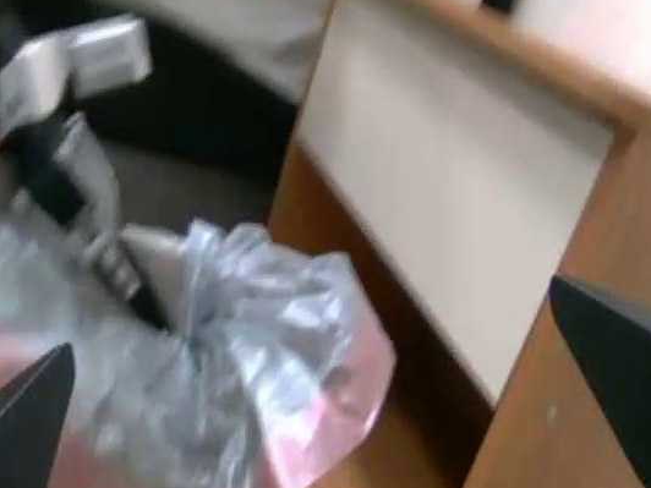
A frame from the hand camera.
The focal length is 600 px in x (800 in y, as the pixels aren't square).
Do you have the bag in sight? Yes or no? yes
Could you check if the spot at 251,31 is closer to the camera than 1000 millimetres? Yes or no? yes
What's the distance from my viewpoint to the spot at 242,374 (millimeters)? 255 millimetres
